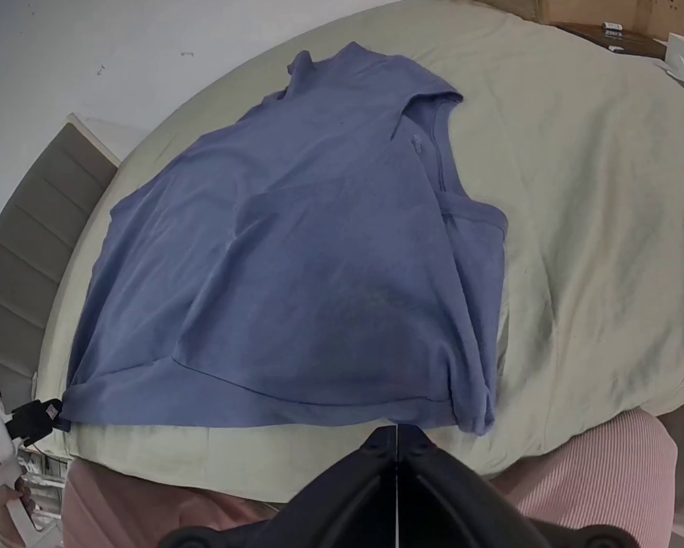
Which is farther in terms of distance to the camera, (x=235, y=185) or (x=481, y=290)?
(x=235, y=185)

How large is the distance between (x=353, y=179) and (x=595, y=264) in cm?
19.4

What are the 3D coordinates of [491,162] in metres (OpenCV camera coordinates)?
(0.114, -0.091, 0.205)

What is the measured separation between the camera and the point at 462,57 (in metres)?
0.318

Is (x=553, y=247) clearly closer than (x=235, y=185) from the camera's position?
Yes

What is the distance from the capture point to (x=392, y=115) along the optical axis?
27.7 centimetres

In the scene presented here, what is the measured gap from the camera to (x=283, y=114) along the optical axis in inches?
15.56

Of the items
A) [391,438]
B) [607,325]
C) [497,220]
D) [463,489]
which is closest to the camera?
[463,489]

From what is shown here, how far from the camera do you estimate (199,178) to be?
0.405 meters

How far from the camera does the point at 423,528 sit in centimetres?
6.1

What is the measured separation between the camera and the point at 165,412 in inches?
8.42

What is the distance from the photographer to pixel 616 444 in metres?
0.086

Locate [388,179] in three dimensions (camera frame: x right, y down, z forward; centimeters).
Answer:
(3.5, -7.6, 22.9)

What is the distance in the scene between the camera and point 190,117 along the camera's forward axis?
2.329 feet

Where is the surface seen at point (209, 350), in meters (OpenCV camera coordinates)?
(-0.107, 0.057, 0.217)

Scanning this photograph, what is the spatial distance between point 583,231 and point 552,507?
6.47 inches

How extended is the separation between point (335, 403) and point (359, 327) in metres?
0.048

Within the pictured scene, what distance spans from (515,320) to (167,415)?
0.276 meters

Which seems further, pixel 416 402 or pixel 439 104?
pixel 439 104

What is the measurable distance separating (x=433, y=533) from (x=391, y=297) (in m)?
0.135

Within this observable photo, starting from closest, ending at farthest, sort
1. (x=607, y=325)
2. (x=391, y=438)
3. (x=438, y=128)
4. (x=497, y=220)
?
(x=391, y=438)
(x=607, y=325)
(x=497, y=220)
(x=438, y=128)

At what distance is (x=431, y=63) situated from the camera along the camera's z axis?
0.330 m

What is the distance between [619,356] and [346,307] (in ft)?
0.547
